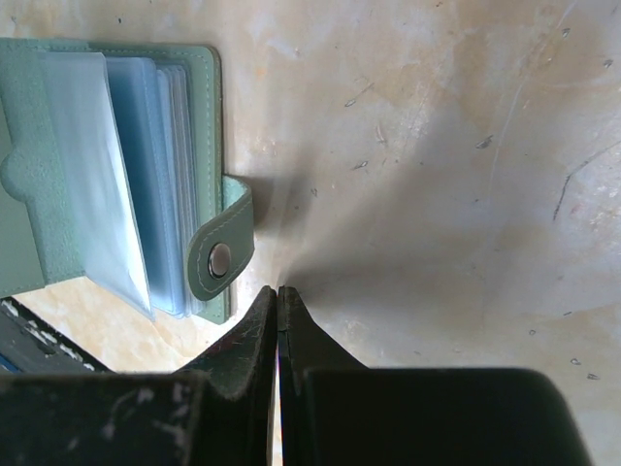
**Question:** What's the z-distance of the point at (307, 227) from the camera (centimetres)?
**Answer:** 13.8

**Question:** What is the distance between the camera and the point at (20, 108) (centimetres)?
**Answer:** 15.2

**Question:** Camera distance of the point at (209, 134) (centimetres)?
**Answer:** 13.6

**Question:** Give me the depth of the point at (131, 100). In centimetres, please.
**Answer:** 13.3

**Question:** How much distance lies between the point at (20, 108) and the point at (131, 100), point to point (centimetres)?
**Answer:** 5.5

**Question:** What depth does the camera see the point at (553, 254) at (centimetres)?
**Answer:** 10.7

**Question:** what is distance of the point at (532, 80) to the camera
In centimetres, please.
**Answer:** 9.6

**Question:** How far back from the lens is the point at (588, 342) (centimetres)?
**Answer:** 11.1

